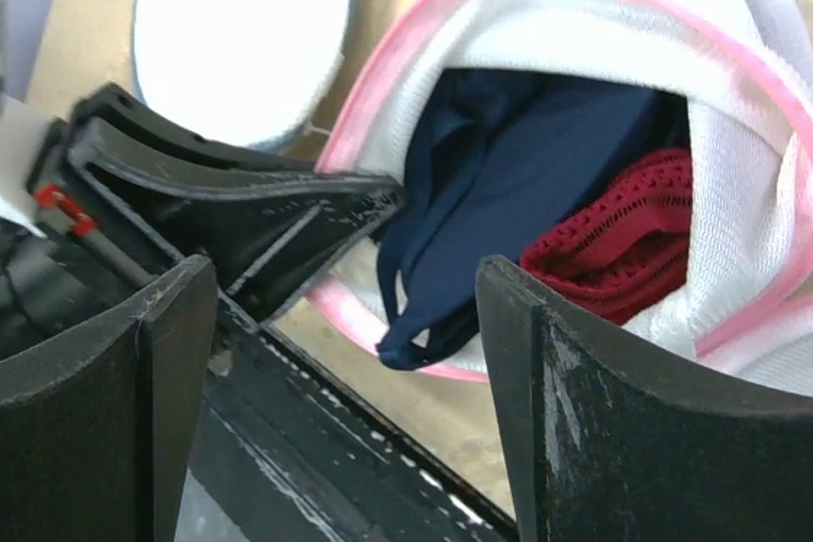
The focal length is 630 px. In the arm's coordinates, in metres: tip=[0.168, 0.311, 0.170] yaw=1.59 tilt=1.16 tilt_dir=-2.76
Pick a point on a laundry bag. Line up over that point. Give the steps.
Laundry bag: at (658, 9)
Going straight down, the gripper lands at: (581, 277)
Gap right in the picture ≈ 0.058 m
Gap up in the picture ≈ 0.072 m
Picture right, in the arm's axes = (cos(yaw), sin(yaw)) = (cos(1.59), sin(1.59)) = (-0.019, 1.000)
Picture up, in the arm's axes = (-sin(yaw), cos(yaw)) = (-1.000, -0.019)
Move = gap right · picture right + gap up · picture up = 0.058 · (-0.019, 1.000) + 0.072 · (-1.000, -0.019) = (-0.073, 0.057) m
Target = tip + move = (0.168, 0.311) + (-0.073, 0.057) = (0.095, 0.368) m
Length of the move = √((-0.073)² + 0.057²) = 0.093 m
Lined up before moving (within 0.02 m)? 0.093 ≥ 0.02, so no
